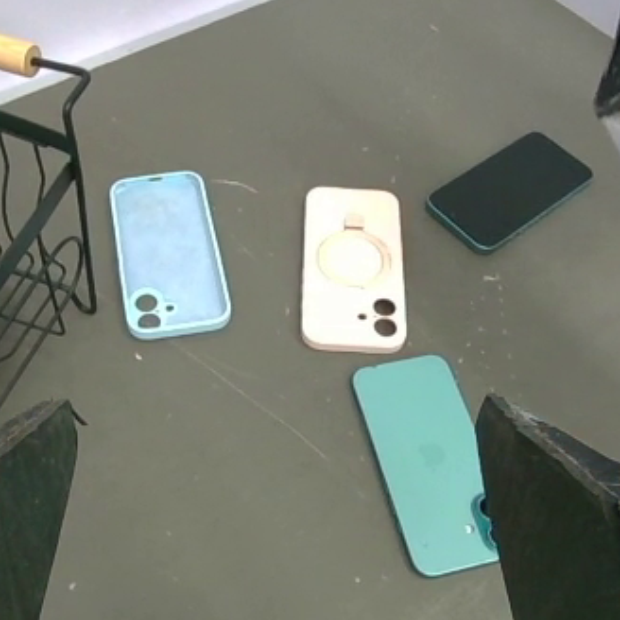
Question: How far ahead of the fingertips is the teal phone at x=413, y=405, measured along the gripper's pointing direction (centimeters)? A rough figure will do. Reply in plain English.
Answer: The teal phone at x=413, y=405 lies ahead of the gripper tips, along the gripper axis, by 20 centimeters.

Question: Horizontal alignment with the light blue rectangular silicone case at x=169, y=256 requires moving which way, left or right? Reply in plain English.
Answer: Horizontally, the light blue rectangular silicone case at x=169, y=256 is offset from the gripper to the left.

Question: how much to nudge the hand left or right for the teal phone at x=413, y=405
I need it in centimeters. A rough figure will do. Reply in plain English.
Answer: The left/right gap between the gripper fingers and the teal phone at x=413, y=405 measures 9 centimeters to the right.

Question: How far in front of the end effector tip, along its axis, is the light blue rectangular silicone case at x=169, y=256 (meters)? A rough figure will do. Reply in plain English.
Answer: The gripper's remaining advance to be level with the light blue rectangular silicone case at x=169, y=256 is 0.32 meters.

